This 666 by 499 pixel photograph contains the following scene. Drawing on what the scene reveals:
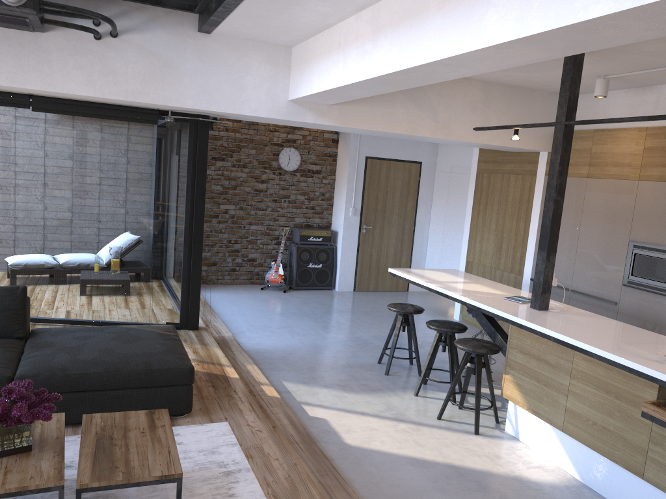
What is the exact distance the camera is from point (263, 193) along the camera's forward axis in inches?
347

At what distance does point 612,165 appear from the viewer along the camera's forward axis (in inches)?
218

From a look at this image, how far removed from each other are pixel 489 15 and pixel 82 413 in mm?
3067

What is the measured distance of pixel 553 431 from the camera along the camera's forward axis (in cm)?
393

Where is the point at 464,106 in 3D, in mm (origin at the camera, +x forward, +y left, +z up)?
(5760, -1309, 1515)

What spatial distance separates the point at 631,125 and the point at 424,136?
1.97m

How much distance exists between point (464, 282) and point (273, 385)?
2003mm

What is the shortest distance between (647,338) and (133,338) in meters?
3.47

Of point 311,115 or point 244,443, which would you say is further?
point 311,115

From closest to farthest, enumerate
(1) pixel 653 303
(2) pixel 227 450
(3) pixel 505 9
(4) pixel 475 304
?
1. (3) pixel 505 9
2. (2) pixel 227 450
3. (4) pixel 475 304
4. (1) pixel 653 303

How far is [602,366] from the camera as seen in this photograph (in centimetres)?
346

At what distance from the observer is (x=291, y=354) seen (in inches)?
227

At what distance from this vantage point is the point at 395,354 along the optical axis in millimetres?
6057

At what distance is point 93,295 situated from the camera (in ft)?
18.0

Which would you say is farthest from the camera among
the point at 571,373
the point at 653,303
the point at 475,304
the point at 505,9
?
the point at 653,303

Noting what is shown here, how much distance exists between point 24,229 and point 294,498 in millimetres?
3913

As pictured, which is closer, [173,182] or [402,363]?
[173,182]

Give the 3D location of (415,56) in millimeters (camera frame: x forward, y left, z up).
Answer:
(3089, -441, 1084)

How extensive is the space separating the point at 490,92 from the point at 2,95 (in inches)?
175

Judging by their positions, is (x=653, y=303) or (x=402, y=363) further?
(x=402, y=363)

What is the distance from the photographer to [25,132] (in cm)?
521

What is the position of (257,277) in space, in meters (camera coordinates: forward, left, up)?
(9.00, 1.18, -0.29)

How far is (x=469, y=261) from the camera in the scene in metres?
7.59
